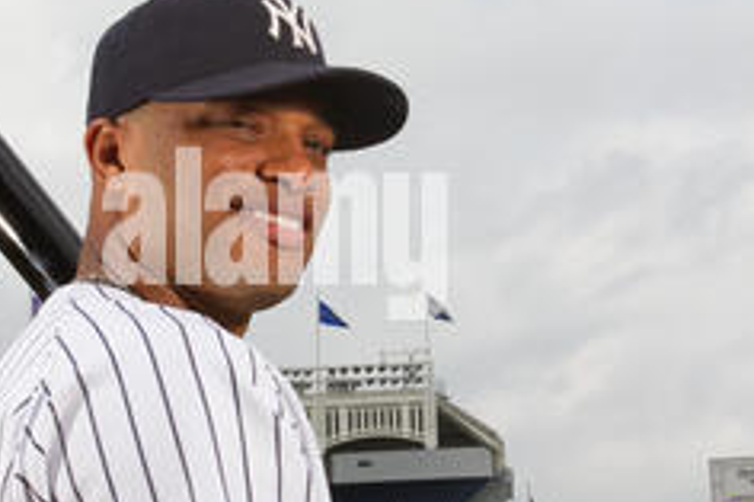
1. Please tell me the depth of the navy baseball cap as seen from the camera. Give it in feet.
6.5 feet.
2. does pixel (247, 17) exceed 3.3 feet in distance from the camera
Yes.
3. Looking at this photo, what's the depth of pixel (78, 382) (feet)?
5.8 feet.
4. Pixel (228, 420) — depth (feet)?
5.7 feet.
